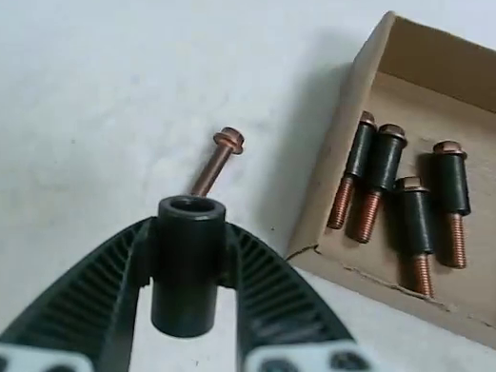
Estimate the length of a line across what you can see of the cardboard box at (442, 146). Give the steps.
Actual size ≈ 15.6 cm
Edges: (388, 304), (478, 46)
Size in the image = √((478 - 388)² + (304 - 46)²) = 273 px
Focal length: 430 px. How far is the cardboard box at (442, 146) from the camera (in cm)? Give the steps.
Distance from the camera = focal length · actual size / size in the image = 430 · 15.6 / 273 = 24.6 cm
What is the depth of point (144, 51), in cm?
28.8
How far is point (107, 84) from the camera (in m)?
0.278
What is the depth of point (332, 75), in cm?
29.1
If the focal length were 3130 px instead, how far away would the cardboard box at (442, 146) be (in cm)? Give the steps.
Distance from the camera = focal length · actual size / size in the image = 3130 · 15.6 / 273 = 178.9 cm
